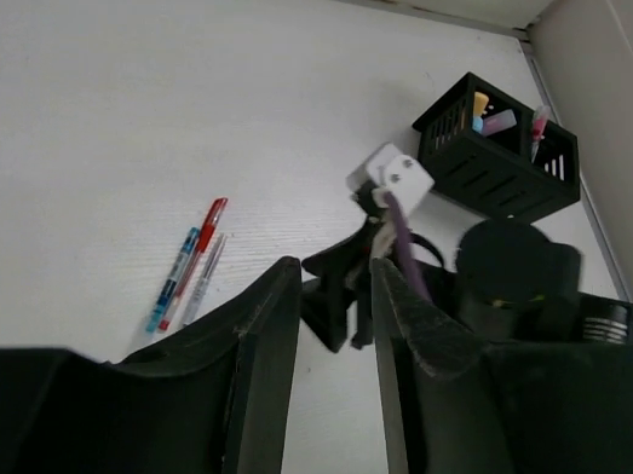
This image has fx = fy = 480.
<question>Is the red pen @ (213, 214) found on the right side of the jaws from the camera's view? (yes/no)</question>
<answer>no</answer>
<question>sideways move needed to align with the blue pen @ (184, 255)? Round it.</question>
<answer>left: 6in</answer>
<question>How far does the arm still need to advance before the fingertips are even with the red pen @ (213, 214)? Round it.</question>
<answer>around 9in</answer>
